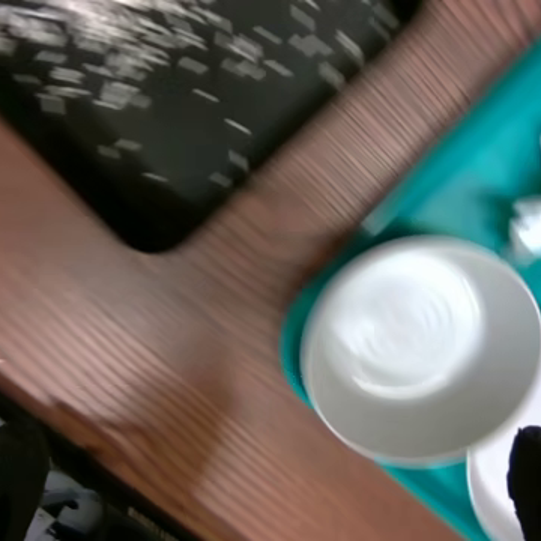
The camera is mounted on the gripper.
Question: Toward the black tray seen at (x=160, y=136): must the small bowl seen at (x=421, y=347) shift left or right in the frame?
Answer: Left

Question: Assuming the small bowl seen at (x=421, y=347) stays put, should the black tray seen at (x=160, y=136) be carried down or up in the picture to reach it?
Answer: Down

